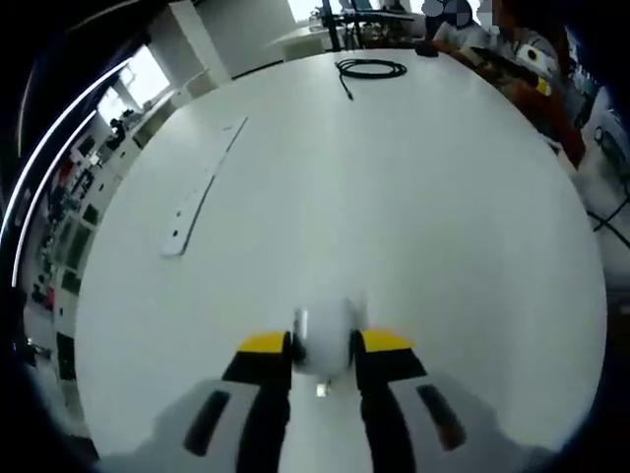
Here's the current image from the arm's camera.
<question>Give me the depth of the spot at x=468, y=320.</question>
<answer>11.8 centimeters</answer>
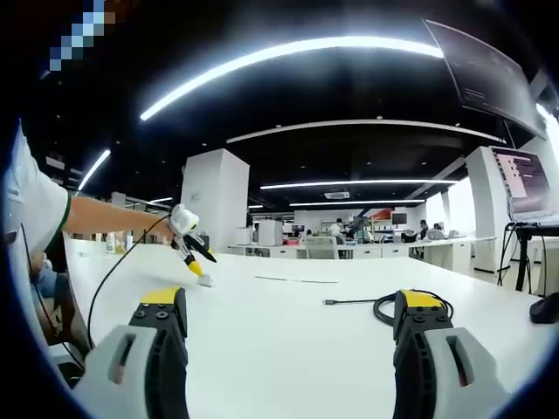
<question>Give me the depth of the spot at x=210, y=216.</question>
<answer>317.8 centimeters</answer>
